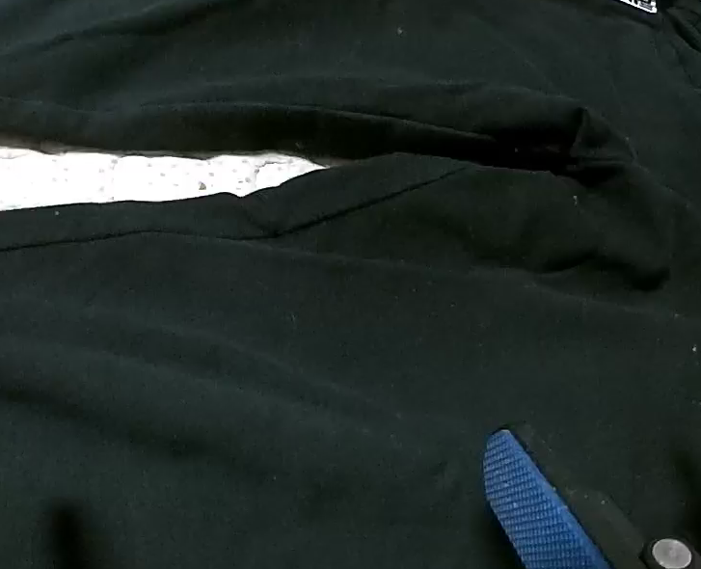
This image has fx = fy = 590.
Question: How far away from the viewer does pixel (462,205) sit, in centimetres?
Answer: around 19 cm

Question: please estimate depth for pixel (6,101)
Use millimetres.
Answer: around 170 mm

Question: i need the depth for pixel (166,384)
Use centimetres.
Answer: around 14 cm

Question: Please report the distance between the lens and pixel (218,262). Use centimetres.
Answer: around 17 cm

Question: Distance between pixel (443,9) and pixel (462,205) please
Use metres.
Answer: around 0.13 m

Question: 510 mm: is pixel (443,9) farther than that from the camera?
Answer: no

